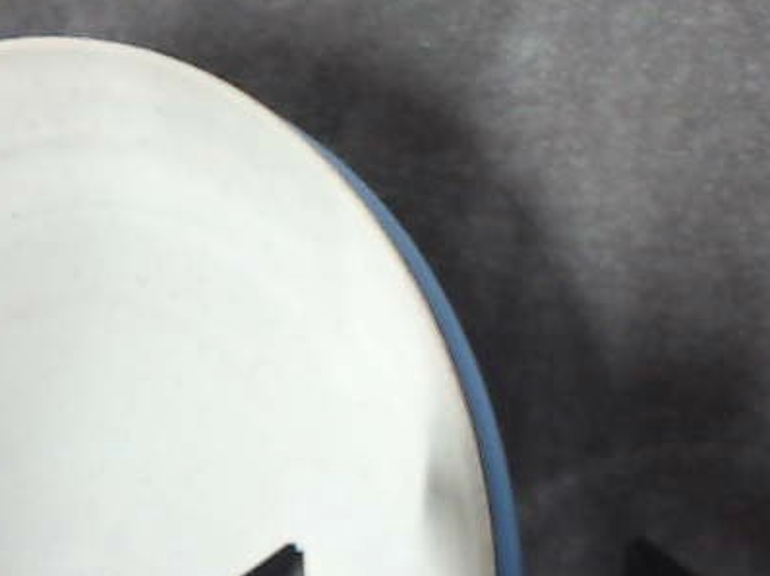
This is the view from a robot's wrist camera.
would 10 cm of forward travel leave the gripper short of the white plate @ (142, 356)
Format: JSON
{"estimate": false}
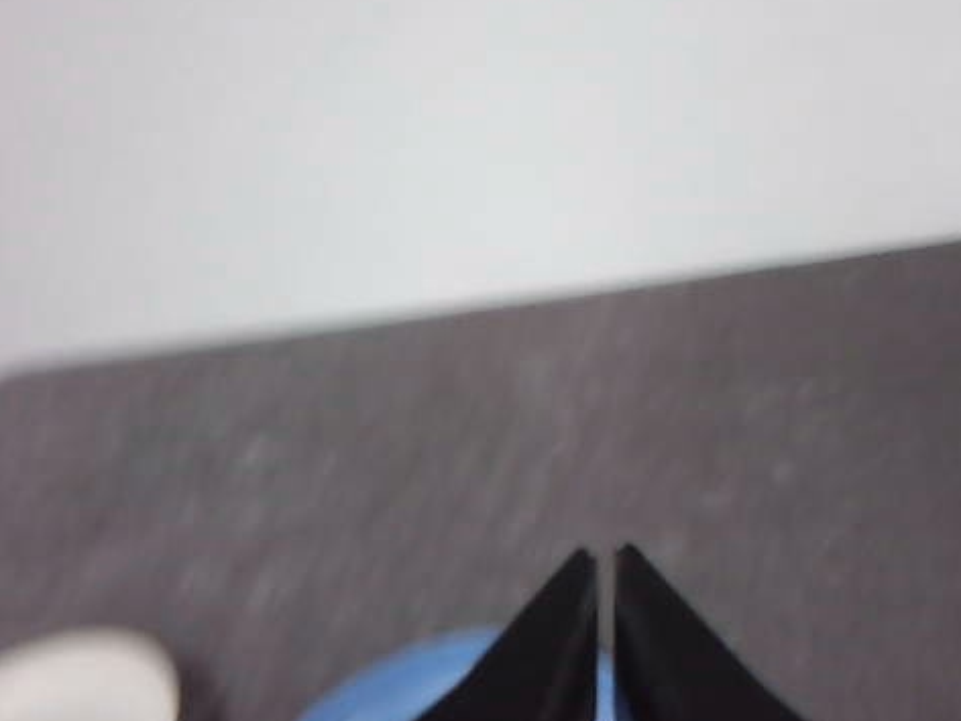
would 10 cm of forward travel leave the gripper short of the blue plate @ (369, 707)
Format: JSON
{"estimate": true}
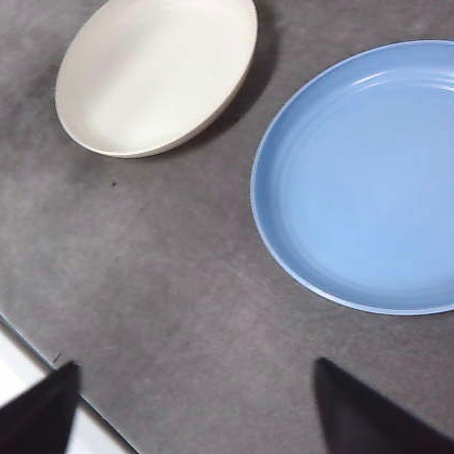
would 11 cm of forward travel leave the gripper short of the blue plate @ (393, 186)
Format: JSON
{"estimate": true}
